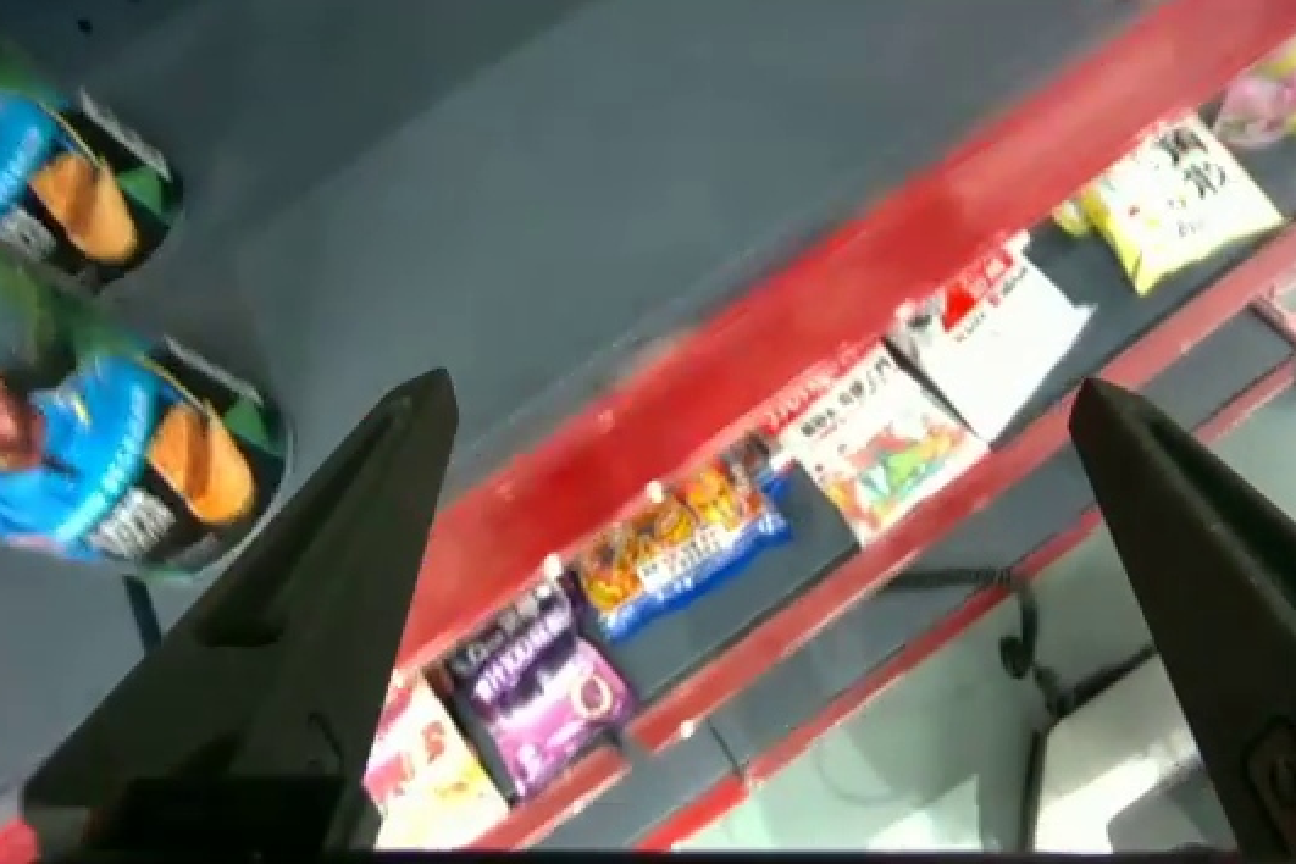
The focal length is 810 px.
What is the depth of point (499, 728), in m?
0.611
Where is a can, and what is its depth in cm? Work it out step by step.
Position in the image: (106, 445)
Edges: (0, 538), (120, 323)
Size in pixels = √((120 - 0)² + (538 - 323)²) = 246 px
Actual size ≈ 5.9 cm
Distance = focal length × actual size / size in pixels = 810 × 5.9 / 246 = 19.4 cm
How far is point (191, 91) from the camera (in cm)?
33.6
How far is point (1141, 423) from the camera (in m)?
0.112
